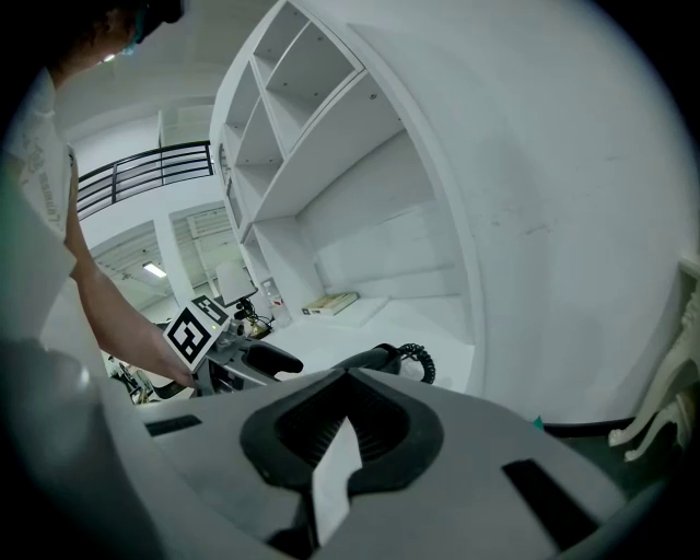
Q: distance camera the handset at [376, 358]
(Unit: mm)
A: Roughly 205mm
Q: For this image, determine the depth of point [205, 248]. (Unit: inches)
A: Roughly 98.6in
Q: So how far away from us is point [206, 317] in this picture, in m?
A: Roughly 0.165m
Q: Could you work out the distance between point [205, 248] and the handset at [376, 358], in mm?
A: Roughly 3683mm
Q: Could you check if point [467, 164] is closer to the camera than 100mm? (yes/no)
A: No
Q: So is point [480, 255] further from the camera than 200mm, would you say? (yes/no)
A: Yes
